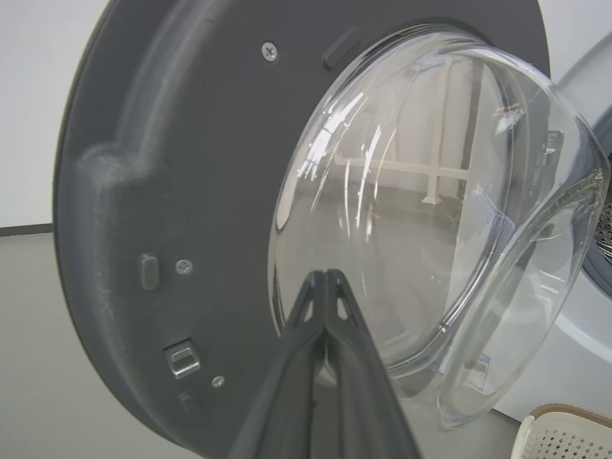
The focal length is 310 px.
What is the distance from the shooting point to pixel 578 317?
397 millimetres

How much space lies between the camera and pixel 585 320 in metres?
0.392

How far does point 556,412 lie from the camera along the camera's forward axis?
411 mm

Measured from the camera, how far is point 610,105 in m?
0.299

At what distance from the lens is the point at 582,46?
0.285 m

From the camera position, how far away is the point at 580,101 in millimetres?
316

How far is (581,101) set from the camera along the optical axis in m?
0.315

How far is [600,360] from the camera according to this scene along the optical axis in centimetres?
39.1

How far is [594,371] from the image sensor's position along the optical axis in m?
0.401
